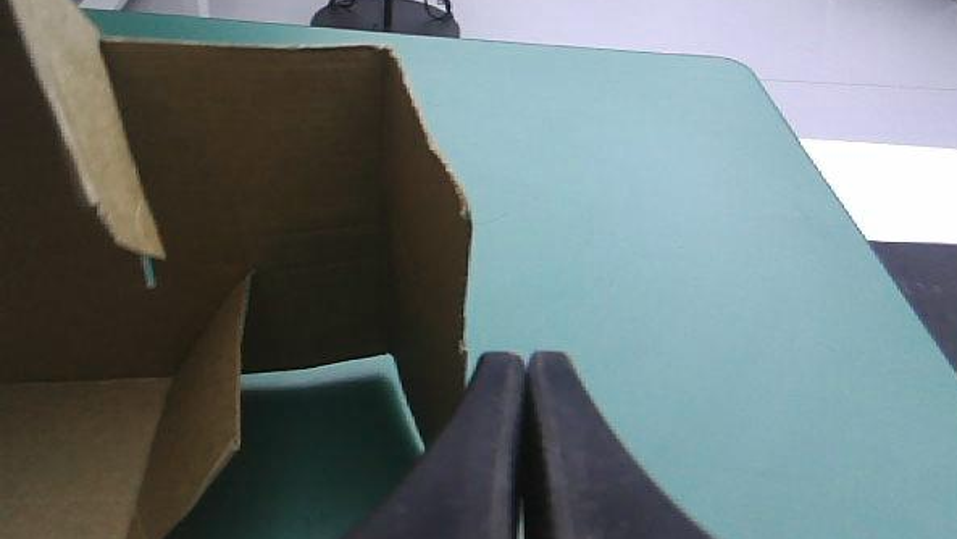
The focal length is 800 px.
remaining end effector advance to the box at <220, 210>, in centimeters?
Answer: 21.3
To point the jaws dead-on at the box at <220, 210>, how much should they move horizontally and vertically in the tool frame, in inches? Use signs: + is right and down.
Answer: [-5.0, 2.0]
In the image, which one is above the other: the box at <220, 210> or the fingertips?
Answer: the box at <220, 210>
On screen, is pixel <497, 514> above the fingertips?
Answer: no
